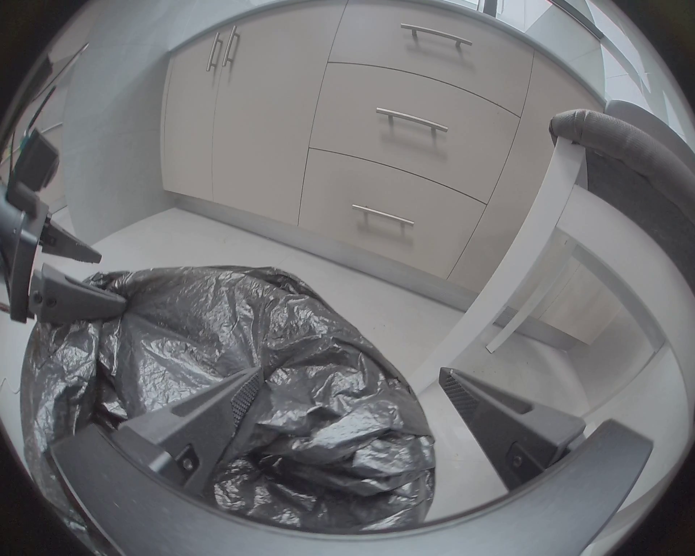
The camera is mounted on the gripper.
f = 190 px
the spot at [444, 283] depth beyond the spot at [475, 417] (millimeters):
492
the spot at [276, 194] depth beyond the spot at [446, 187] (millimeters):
127
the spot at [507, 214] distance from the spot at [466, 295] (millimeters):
283
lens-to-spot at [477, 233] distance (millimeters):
398
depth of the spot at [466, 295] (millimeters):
544
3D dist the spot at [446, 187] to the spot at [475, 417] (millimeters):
446
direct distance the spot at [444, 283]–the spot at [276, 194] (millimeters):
575
